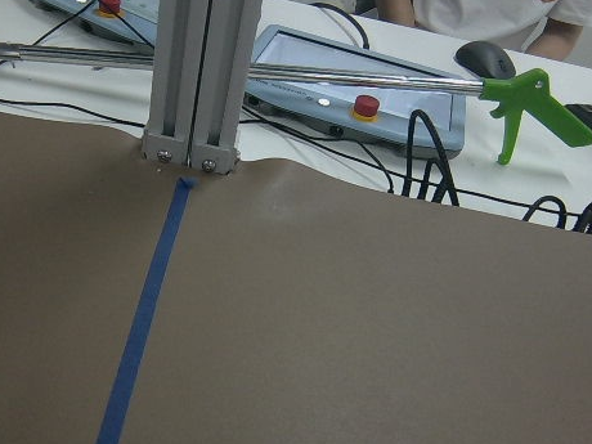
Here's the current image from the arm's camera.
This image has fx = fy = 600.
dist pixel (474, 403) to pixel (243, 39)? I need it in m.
0.259
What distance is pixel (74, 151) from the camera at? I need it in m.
0.430
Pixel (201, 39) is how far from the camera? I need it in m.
0.381
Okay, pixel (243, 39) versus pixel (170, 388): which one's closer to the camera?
pixel (170, 388)
